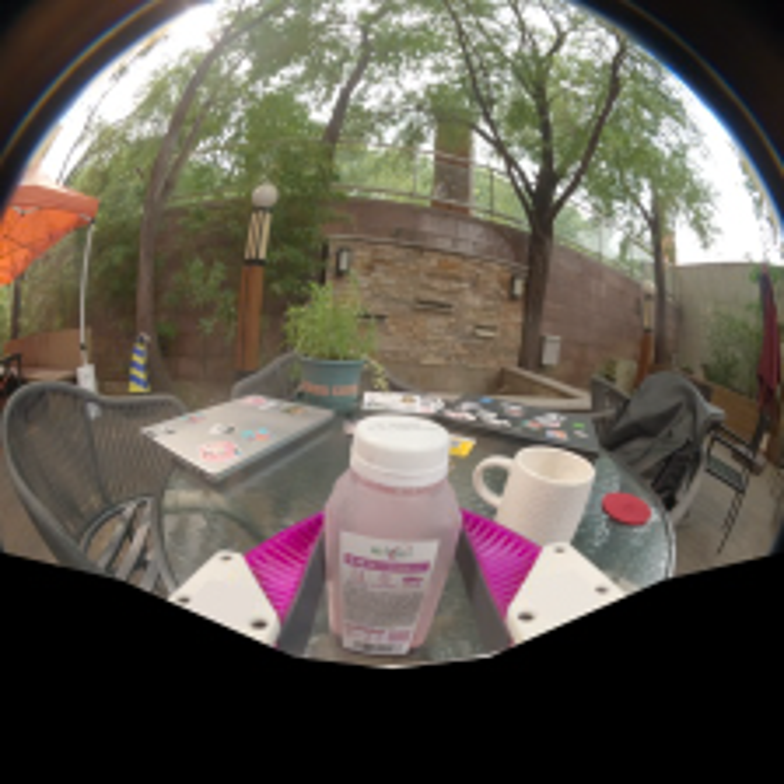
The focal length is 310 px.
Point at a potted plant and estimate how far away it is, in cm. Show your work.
Pixel: (334, 344)
Endpoints: (325, 287), (336, 406)
Size in the image = sqrt((336 - 325)**2 + (406 - 287)**2) = 120 px
Actual size ~ 26.6 cm
Distance = focal length * actual size / size in the image = 310 * 26.6 / 120 = 68.7 cm
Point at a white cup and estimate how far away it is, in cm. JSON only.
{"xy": [544, 495], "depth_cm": 25.0}
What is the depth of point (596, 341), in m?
3.978
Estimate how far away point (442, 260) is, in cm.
338.6
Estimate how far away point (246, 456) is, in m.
0.361
